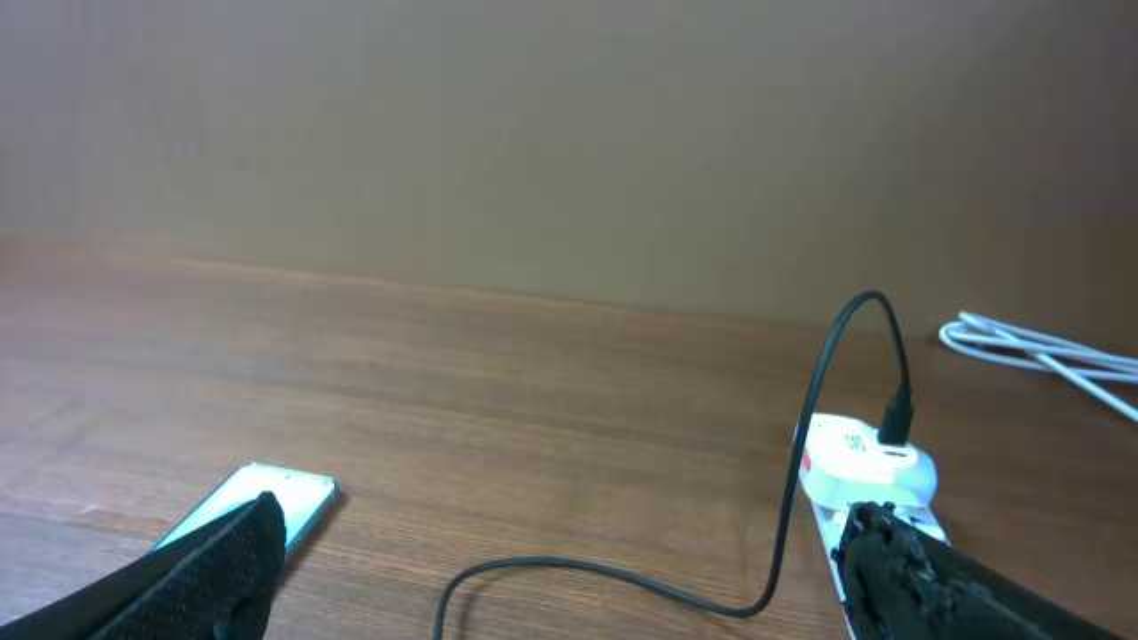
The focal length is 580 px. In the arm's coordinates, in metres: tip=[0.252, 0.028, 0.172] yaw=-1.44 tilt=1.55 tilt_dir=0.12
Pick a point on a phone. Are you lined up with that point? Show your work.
Phone: at (303, 489)
Spot straight below the gripper: below the picture
Gap right in the picture ~ -0.145 m
Gap up in the picture ~ 0.198 m
Picture right, in the arm's axes = (cos(yaw), sin(yaw)) = (cos(-1.44), sin(-1.44)) = (0.130, -0.991)
Picture up, in the arm's axes = (-sin(yaw), cos(yaw)) = (0.991, 0.130)
Move = gap right * picture right + gap up * picture up = -0.145 * (0.130, -0.991) + 0.198 * (0.991, 0.130) = (0.177, 0.169) m
New position = tip + move = (0.252, 0.028) + (0.177, 0.169) = (0.429, 0.197) m
Length of the move = sqrt(0.177**2 + 0.169**2) = 0.245 m
Lined up (within 0.02 m)? 0.245 >= 0.02, so no
